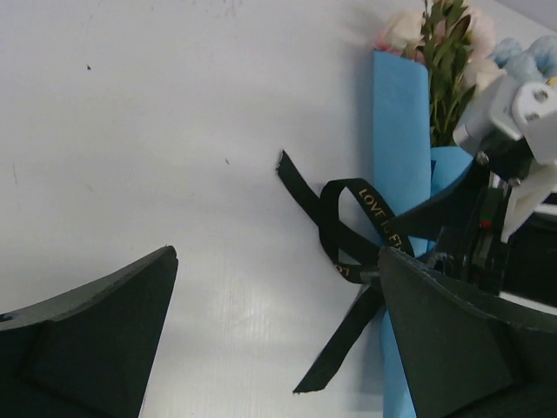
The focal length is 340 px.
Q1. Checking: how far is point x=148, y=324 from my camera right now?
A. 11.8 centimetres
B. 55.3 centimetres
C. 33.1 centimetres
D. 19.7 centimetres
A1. A

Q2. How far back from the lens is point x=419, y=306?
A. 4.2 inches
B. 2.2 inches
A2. A

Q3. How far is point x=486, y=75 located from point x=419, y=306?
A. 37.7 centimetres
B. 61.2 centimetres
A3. A

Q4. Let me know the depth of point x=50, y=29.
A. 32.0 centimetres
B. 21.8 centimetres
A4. A

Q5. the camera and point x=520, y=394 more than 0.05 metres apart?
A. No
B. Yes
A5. B

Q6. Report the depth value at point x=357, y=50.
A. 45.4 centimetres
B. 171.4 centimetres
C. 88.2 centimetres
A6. A

